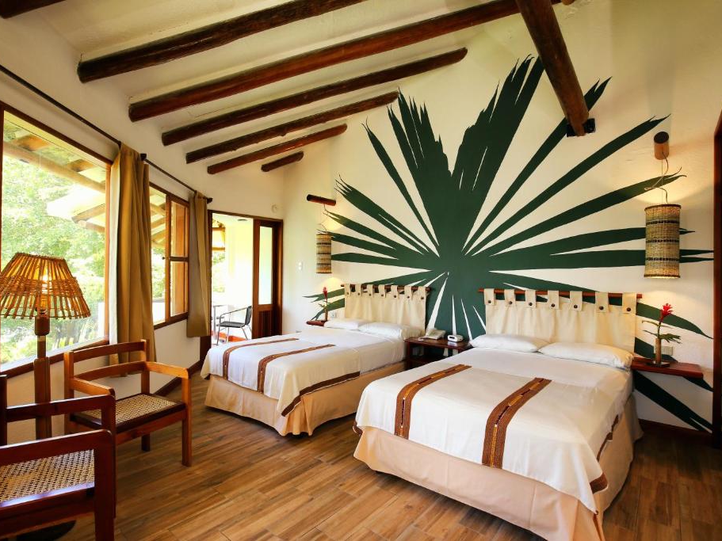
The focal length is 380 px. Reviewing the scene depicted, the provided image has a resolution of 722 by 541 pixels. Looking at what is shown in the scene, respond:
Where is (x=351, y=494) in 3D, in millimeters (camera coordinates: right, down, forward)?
(-60, 1324, 2263)

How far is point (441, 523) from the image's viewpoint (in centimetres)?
203

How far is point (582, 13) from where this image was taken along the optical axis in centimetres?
357

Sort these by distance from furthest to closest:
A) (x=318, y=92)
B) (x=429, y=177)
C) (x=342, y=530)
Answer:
1. (x=429, y=177)
2. (x=318, y=92)
3. (x=342, y=530)

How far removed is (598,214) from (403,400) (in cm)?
254

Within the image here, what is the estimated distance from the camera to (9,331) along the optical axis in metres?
2.03

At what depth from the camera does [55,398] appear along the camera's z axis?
234 centimetres

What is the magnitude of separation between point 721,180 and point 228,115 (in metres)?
4.14

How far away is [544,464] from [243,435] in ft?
7.22

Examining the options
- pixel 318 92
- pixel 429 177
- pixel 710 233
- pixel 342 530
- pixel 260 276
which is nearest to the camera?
pixel 342 530

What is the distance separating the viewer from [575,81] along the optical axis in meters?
2.79

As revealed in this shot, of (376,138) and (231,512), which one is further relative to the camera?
(376,138)

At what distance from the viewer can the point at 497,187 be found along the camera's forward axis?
404 centimetres

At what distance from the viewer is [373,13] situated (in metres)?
3.03

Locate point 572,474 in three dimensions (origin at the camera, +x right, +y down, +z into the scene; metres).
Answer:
(0.94, 0.91, 1.74)

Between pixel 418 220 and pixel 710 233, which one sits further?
pixel 418 220

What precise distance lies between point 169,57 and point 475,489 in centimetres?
322

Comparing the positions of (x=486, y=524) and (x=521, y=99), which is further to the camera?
(x=521, y=99)

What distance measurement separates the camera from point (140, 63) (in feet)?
8.11

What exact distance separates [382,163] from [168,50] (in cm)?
292

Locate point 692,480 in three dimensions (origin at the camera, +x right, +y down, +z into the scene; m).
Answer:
(2.09, 1.33, 2.51)

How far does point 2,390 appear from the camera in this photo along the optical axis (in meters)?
1.60

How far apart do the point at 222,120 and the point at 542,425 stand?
3654mm
